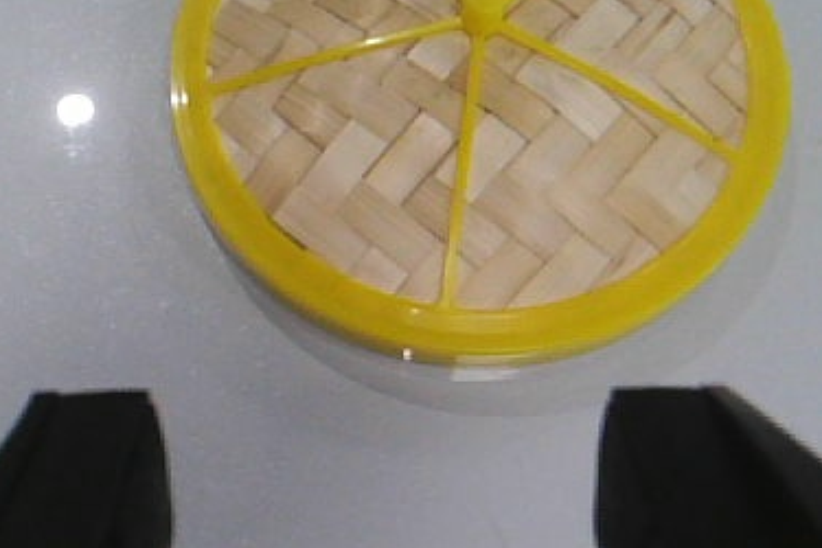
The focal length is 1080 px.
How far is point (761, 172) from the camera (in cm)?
36.7
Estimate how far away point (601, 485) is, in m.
0.11
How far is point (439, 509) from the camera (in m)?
0.34
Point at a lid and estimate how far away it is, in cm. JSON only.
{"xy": [481, 80], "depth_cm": 36.0}
